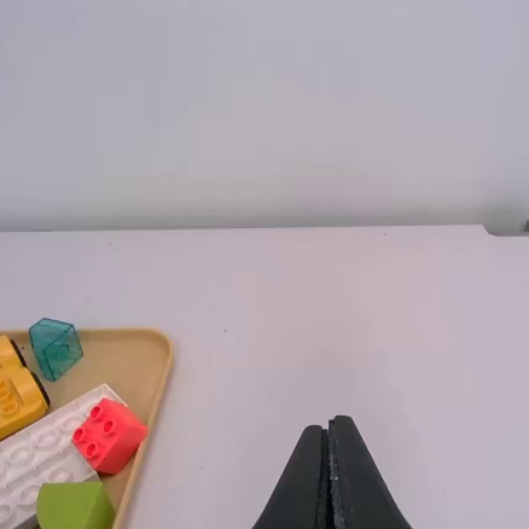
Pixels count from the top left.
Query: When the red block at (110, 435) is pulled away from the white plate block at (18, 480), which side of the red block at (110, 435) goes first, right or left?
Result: Right.
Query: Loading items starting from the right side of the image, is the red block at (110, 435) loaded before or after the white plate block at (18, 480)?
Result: Before.
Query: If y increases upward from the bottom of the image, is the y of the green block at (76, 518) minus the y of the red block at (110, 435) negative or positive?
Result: Negative.
